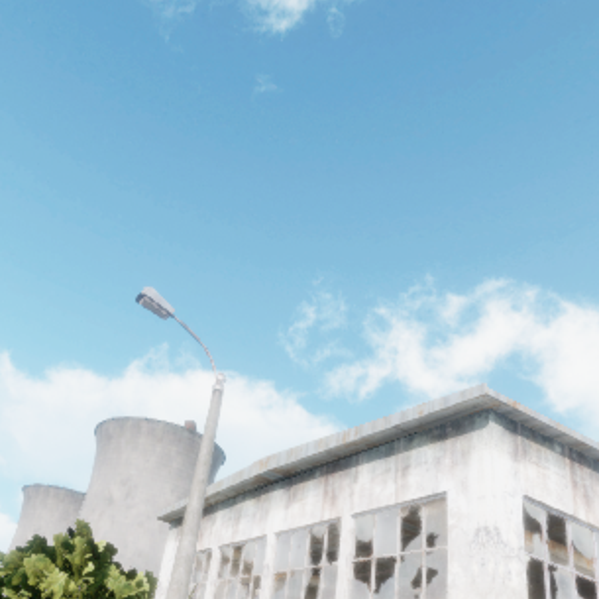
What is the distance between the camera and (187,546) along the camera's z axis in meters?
12.0

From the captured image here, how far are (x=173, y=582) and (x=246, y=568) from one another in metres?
20.0

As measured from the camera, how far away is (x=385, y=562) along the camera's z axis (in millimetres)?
29988

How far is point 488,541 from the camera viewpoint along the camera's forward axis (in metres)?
14.3

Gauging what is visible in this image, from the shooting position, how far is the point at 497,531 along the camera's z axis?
14415 mm

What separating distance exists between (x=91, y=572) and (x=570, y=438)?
74.4ft

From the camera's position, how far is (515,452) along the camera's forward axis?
16.0m

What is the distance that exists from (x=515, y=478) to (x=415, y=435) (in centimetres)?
301

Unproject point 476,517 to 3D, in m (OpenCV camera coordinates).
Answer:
(3.97, 5.15, 14.86)

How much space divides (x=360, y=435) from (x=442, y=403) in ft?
10.4

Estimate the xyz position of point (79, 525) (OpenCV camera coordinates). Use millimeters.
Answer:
(-11736, 12143, 30940)

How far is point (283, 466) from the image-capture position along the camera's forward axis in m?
21.7

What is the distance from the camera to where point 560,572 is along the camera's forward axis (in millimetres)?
27471

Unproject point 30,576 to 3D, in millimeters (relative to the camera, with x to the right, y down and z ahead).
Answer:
(-12962, 13442, 27394)

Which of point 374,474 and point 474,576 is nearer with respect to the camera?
point 474,576

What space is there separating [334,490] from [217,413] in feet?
24.1

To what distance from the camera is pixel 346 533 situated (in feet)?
59.8

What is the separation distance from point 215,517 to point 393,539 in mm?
7740

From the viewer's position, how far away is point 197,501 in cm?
1254
